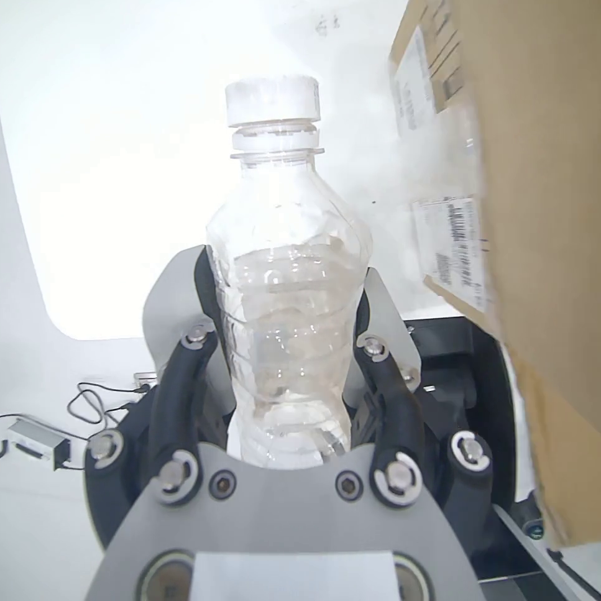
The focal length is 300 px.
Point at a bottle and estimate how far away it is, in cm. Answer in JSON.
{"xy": [289, 248], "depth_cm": 9.2}
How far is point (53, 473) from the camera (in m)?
1.33
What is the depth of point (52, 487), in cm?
136.8
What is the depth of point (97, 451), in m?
0.07
